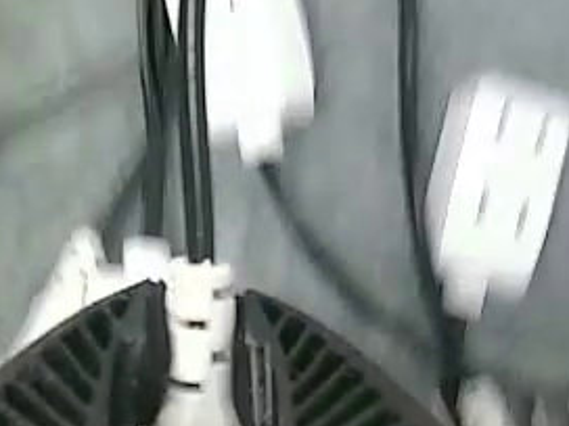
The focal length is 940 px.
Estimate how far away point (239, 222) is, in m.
0.25
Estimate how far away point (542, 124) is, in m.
0.25
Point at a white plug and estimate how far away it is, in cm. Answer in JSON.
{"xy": [494, 178], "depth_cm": 24.7}
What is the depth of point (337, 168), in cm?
25.9
